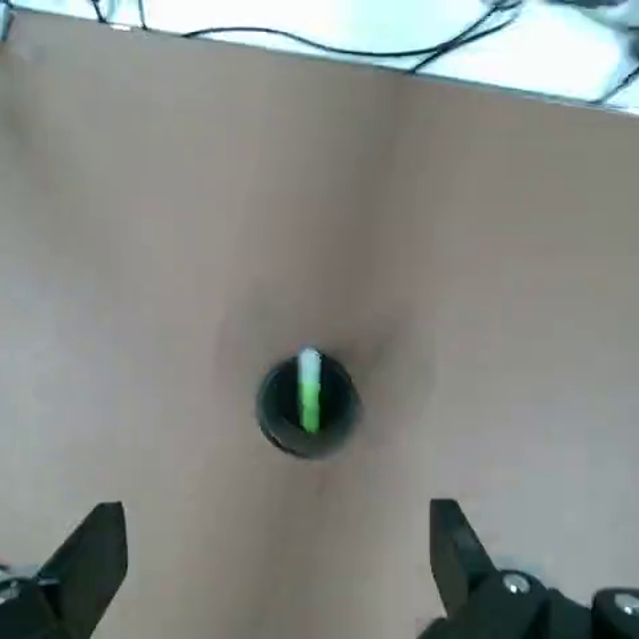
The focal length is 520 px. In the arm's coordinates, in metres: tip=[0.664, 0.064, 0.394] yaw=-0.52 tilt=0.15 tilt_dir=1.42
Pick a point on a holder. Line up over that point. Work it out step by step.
Holder: at (337, 405)
Going straight down, the gripper lands at: (323, 388)
Error right in the picture: about 0.013 m
Error up in the picture: about -0.015 m
Picture right, in the arm's axes = (cos(yaw), sin(yaw)) = (cos(-0.52), sin(-0.52)) = (0.868, -0.497)
Picture up, in the arm's axes = (-sin(yaw), cos(yaw)) = (0.497, 0.868)
Move = error right * picture right + error up * picture up = 0.013 * (0.868, -0.497) + (-0.015) * (0.497, 0.868) = (0.004, -0.019) m
Target = tip + move = (0.664, 0.064) + (0.004, -0.019) = (0.668, 0.045) m
Length of the move = sqrt(0.004^2 + (-0.019)^2) = 0.019 m
Already lined up (within 0.02 m)? 0.019 < 0.02, so yes
